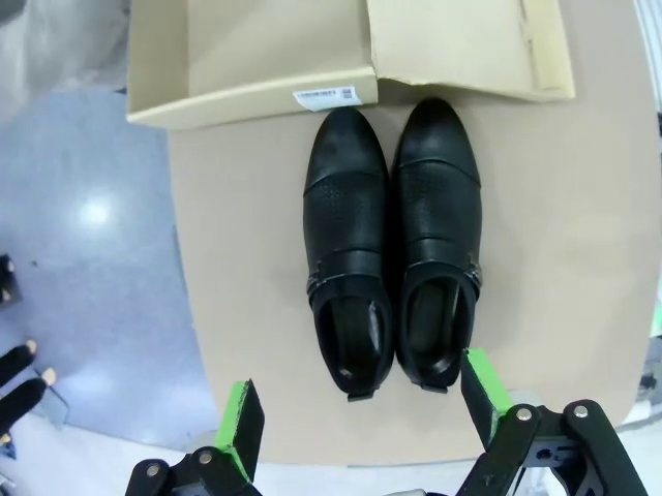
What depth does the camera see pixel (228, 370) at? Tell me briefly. Pixel (228, 370) has a depth from the camera of 17.6 inches.
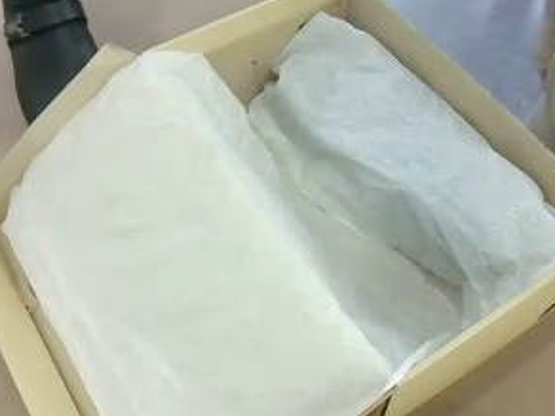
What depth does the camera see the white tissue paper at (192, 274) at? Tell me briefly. The white tissue paper at (192, 274) has a depth from the camera of 17.1 inches.
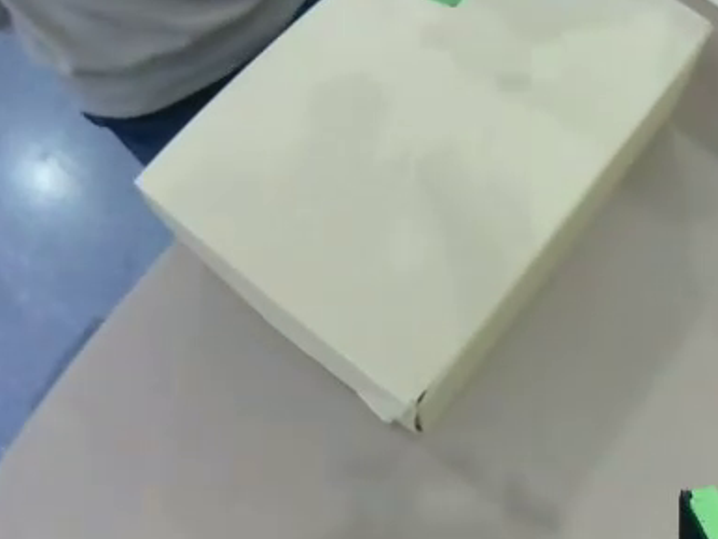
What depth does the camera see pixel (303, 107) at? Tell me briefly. Pixel (303, 107) has a depth from the camera of 16.3 inches.
